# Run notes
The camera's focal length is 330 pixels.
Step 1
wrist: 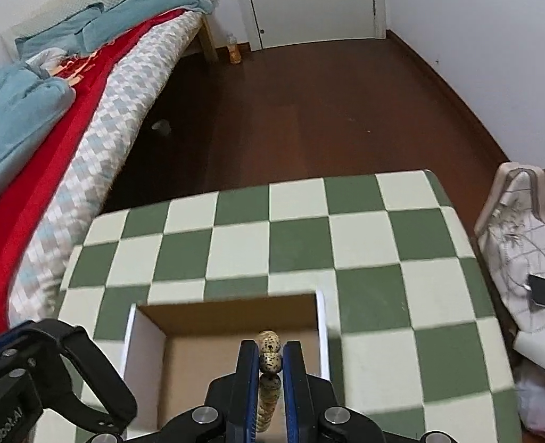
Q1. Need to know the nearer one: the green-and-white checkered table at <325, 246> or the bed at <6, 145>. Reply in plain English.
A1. The green-and-white checkered table is closer to the camera.

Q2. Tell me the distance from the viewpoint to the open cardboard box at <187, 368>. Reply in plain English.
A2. Maybe 30.6 centimeters.

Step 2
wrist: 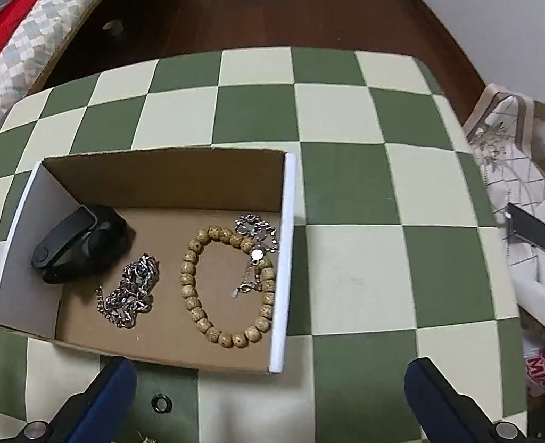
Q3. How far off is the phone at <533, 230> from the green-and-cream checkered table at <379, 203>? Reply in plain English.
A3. Straight line: 49.9 centimeters.

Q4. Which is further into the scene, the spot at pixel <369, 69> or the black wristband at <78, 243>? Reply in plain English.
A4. the spot at pixel <369, 69>

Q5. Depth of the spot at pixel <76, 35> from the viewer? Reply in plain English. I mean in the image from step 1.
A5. Approximately 152.8 centimeters.

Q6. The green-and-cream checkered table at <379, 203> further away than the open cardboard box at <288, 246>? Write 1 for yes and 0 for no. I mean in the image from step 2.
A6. 1

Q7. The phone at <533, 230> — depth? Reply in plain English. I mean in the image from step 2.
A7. Approximately 49.9 centimeters.

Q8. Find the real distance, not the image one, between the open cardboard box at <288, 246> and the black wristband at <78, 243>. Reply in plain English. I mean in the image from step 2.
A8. It comes to 13.8 centimeters.

